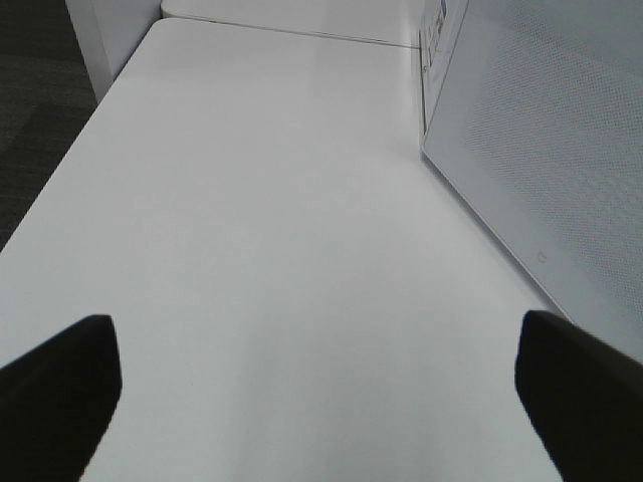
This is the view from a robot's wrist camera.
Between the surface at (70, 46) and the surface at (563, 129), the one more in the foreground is the surface at (563, 129).
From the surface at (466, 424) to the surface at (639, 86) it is 251 millimeters.
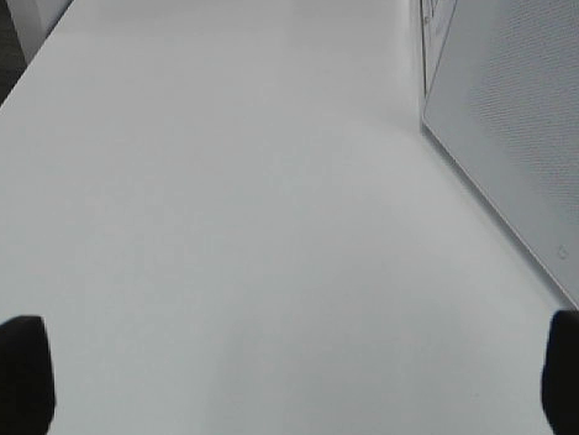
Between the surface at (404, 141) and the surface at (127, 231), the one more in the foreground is the surface at (127, 231).
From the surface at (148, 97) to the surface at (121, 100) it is 24 millimeters.
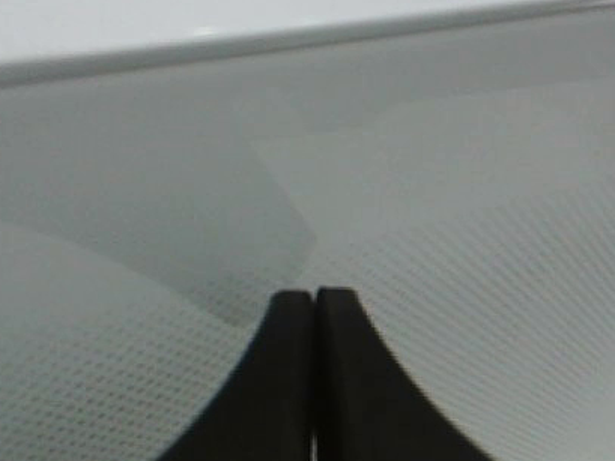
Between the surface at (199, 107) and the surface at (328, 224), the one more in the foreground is the surface at (199, 107).
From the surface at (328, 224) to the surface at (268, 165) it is 18 millimeters.
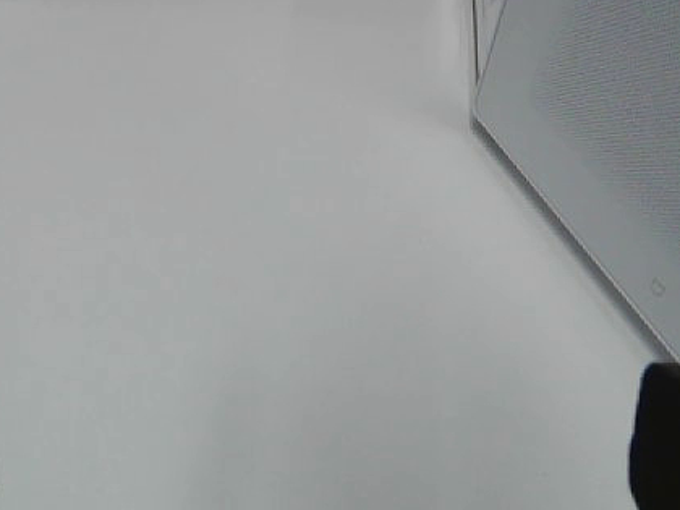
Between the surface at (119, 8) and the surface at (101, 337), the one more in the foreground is the surface at (101, 337).
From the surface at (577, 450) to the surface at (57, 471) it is 241 millimeters.
